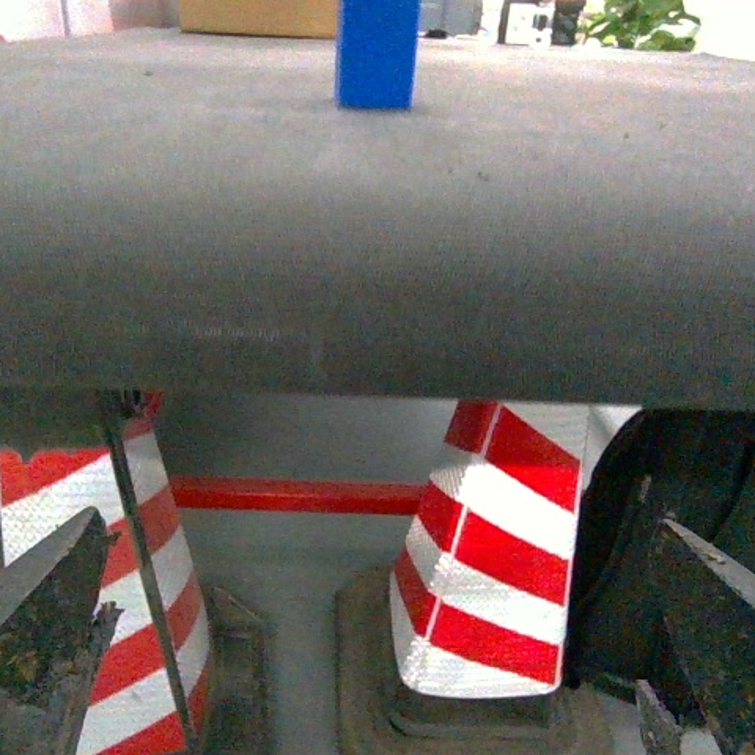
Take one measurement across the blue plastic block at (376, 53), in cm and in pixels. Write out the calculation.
Actual size ≈ 4.7 cm
Edges: (336, 51), (416, 56)
Size in pixels = √((416 − 336)² + (56 − 51)²) = 80 px
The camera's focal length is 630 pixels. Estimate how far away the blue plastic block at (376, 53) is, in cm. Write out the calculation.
Depth = focal length × actual size ÷ size in pixels = 630 × 4.7 ÷ 80 = 37.0 cm
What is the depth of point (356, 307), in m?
0.235
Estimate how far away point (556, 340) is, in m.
0.240
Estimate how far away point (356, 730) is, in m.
0.817
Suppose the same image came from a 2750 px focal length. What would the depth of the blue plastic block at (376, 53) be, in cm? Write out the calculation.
Depth = focal length × actual size ÷ size in pixels = 2750 × 4.7 ÷ 80 = 161.6 cm
